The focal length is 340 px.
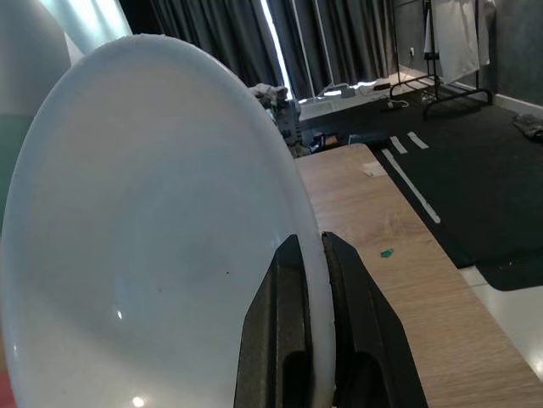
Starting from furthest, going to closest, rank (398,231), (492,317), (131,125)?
(398,231)
(492,317)
(131,125)

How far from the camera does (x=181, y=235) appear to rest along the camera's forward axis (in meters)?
0.135

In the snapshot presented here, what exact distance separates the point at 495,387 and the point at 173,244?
196 millimetres

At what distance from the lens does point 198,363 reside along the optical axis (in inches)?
5.15

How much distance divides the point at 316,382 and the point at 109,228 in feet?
0.381

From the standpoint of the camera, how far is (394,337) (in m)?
0.067

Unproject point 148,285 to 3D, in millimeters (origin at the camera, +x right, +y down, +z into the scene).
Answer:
(-51, 36, 145)

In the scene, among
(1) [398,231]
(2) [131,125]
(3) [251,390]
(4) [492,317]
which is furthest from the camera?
(1) [398,231]

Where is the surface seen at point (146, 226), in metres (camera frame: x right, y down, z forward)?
(-0.051, 0.011, 0.144)

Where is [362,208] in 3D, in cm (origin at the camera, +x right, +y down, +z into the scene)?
(11.2, 1.1, 42.1)

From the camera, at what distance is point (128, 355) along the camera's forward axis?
0.463ft

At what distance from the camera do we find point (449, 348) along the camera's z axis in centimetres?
22.3

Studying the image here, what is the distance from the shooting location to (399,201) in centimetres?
41.1

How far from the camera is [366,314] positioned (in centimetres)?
6.7

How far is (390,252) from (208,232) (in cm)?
24.9

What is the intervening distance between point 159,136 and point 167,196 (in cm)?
2.4

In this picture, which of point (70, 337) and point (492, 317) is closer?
point (70, 337)

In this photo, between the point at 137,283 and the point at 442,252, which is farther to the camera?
the point at 442,252

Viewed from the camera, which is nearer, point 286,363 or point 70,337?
point 286,363

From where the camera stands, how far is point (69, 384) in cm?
13.5

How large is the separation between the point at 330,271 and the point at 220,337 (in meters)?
0.069

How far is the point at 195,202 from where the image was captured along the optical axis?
0.128 m

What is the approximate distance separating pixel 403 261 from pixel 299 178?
0.890 ft
